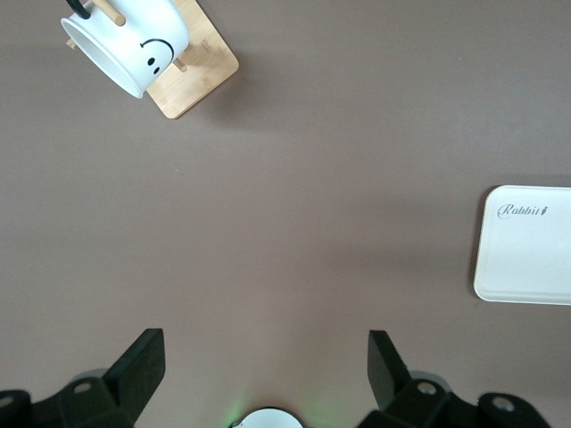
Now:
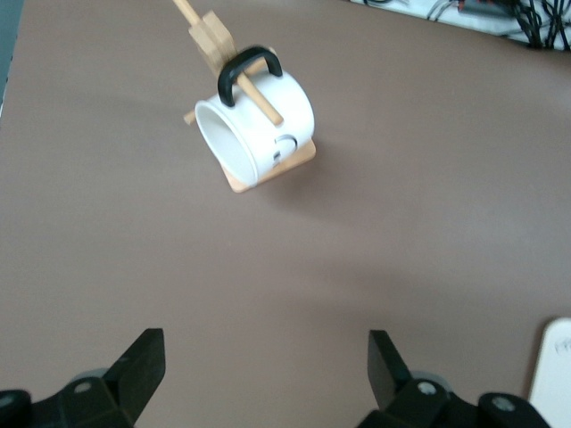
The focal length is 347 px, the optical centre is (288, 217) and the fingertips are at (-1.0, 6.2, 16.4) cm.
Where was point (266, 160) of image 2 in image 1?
[140, 68]
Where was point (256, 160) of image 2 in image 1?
[129, 70]
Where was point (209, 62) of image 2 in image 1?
out of view
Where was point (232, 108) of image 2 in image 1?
[87, 19]
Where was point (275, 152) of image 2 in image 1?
[148, 59]
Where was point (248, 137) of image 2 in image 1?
[110, 47]
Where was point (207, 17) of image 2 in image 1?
out of view
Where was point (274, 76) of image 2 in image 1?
out of view
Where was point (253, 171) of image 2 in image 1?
[133, 84]
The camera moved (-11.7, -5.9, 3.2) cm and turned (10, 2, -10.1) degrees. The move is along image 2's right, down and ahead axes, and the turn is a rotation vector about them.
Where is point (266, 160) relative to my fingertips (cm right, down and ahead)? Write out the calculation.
In image 1: (140, 68)
Lens distortion: small
With the camera's turn undone = (140, 68) rotated by (-10, -2, 10.1) degrees = (157, 111)
Parallax in x = 157 - 266 = -109 px
Pixels from centre = 157 - 288 = -131 px
Depth = (focal length · move right - pixels from centre · move ahead) / parallax = (347 · (-11.7) - (-131) · 3.2) / (-109) = (-4059.9 - (-419.2)) / (-109) = -3640.7 / (-109) = 33.4 cm
Right of the camera = (x - centre x) · depth / focal length = (266 - 288) · 33.4 / 347 = -2.1 cm
Down from the camera = (y - centre y) · depth / focal length = (160 - 217) · 33.4 / 347 = -5.5 cm
From the fingertips = (right, down, depth) - fingertips = (-2.1, -5.5, 33.4) - (-1.0, 6.2, 16.4) = (-1.1, -11.7, 17.0) cm
Between the fingers? no
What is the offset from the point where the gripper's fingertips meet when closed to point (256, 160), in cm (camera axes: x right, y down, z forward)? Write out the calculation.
In image 1: (129, 70)
Lens distortion: small
With the camera's turn undone = (129, 70) rotated by (-10, -2, 10.1) degrees = (147, 110)
Parallax in x = 147 - 256 = -109 px
Pixels from centre = 147 - 288 = -141 px
Depth = (focal length · move right - pixels from centre · move ahead) / parallax = (347 · (-11.7) - (-141) · 3.2) / (-109) = (-4059.9 - (-451.2)) / (-109) = -3608.7 / (-109) = 33.1 cm
Right of the camera = (x - centre x) · depth / focal length = (256 - 288) · 33.1 / 347 = -3.1 cm
Down from the camera = (y - centre y) · depth / focal length = (160 - 217) · 33.1 / 347 = -5.4 cm
From the fingertips = (right, down, depth) - fingertips = (-3.1, -5.4, 33.1) - (-1.0, 6.2, 16.4) = (-2.1, -11.6, 16.7) cm
Between the fingers? no
